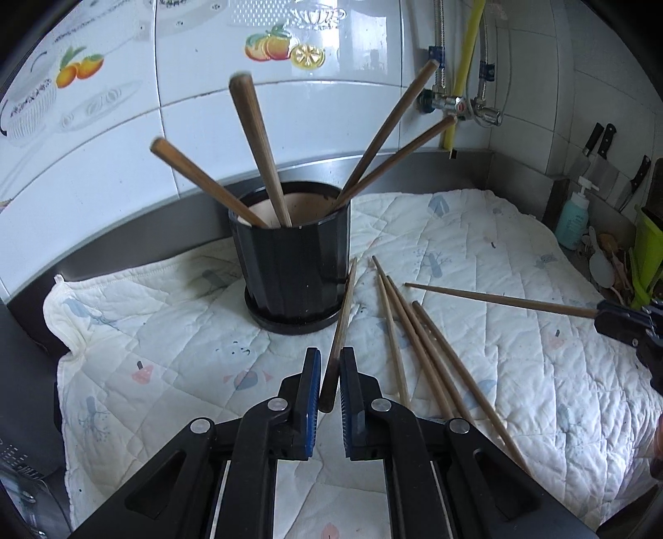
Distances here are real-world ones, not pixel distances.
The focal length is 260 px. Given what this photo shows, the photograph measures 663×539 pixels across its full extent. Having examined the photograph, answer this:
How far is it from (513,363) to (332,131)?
1.143 feet

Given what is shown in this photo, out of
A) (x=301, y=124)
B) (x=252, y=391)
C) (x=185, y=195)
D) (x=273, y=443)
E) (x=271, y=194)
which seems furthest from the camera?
(x=301, y=124)

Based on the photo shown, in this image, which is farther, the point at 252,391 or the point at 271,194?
the point at 252,391

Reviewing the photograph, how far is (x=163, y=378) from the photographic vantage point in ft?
0.63

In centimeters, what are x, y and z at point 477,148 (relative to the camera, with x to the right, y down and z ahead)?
(33.6, -32.1, 45.4)

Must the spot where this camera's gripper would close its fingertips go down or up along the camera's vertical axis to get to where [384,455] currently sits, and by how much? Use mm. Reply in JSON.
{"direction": "down", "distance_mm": 17}

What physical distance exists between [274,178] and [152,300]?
0.784 ft

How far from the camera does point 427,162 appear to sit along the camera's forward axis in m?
0.38

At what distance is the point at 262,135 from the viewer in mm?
84

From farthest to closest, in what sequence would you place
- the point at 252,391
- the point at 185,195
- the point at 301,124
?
1. the point at 301,124
2. the point at 185,195
3. the point at 252,391

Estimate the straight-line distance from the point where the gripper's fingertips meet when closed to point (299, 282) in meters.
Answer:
0.09

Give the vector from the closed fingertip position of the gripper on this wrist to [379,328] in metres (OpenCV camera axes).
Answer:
(0.046, 0.004, 0.110)

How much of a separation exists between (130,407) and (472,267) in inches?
16.94

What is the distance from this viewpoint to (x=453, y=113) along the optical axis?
288 mm

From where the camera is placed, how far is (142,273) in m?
0.23

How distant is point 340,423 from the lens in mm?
173

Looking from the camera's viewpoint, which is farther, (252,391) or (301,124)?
(301,124)

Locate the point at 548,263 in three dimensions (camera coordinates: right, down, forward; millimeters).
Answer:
(362, -41, 312)

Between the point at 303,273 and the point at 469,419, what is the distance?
0.584ft

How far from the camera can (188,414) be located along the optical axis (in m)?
0.17

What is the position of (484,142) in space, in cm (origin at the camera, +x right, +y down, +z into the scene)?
(36.4, -34.7, 45.8)

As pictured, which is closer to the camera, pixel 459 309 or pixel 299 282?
pixel 299 282

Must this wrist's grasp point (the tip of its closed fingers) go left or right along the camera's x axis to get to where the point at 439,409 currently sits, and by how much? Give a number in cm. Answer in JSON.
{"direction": "right", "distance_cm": 8.6}

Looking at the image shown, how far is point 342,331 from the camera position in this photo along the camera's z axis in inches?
6.19

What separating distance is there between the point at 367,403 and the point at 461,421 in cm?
3.4

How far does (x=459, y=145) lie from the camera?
0.42 m

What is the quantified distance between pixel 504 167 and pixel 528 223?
0.18m
